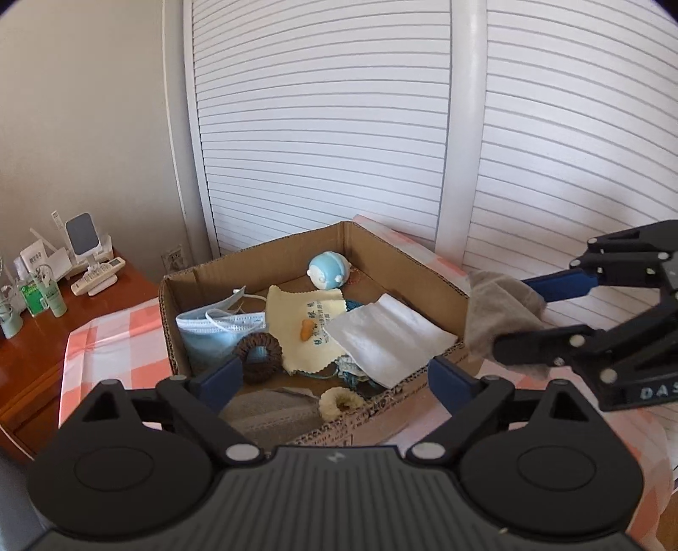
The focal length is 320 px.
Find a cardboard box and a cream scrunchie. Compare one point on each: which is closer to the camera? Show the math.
Cardboard box: at (396, 254), depth ≈ 35.0 cm
Cream scrunchie: at (340, 403), depth ≈ 23.7 cm
Compare the depths: 23.7 < 35.0
Closer: cream scrunchie
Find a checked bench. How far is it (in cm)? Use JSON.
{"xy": [106, 343], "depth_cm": 32.4}
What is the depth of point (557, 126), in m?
0.294
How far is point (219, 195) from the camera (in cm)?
86.8
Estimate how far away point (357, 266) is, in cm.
43.5
